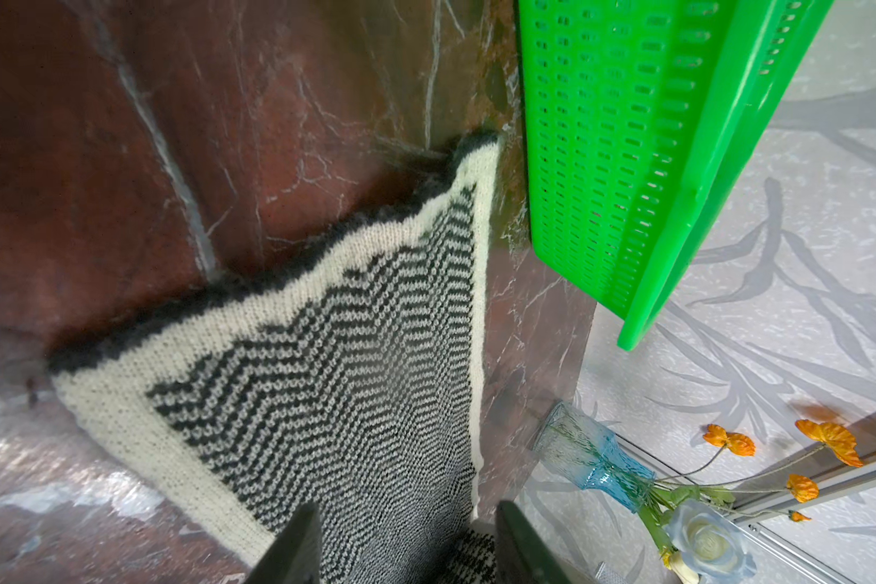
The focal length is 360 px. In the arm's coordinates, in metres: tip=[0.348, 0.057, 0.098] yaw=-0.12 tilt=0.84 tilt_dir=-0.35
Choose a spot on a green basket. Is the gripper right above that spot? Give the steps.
Green basket: at (657, 83)
Where the gripper would land: (253, 366)
Offset right in the picture ≈ 0.136 m
Offset up in the picture ≈ 0.084 m
Picture right, in the arm's axes = (cos(yaw), sin(yaw)) = (cos(-0.12), sin(-0.12)) = (0.993, -0.120)
Picture up, in the arm's axes = (-sin(yaw), cos(yaw)) = (0.120, 0.993)
Move = offset right · picture right + offset up · picture up = 0.136 · (0.993, -0.120) + 0.084 · (0.120, 0.993) = (0.145, 0.067) m
Target = tip + move = (0.348, 0.057) + (0.145, 0.067) = (0.493, 0.124) m
Distance to move = √(0.145² + 0.067²) = 0.160 m
Lined up (within 0.02 m)? 0.160 ≥ 0.02, so no
